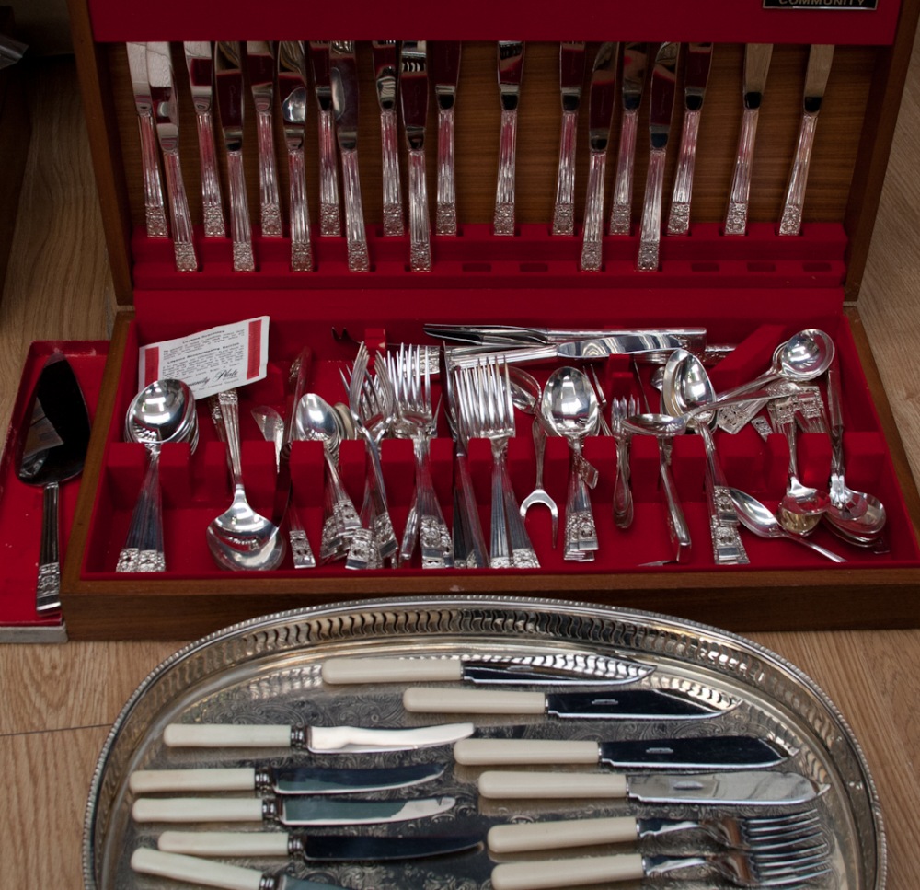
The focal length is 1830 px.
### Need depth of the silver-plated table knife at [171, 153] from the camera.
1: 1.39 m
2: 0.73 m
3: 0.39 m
1

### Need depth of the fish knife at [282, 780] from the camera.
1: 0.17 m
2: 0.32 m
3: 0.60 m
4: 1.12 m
4

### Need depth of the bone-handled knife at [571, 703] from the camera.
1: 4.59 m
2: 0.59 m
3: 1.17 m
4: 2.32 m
3

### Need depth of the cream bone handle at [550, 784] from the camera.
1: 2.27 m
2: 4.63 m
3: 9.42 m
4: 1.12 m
4

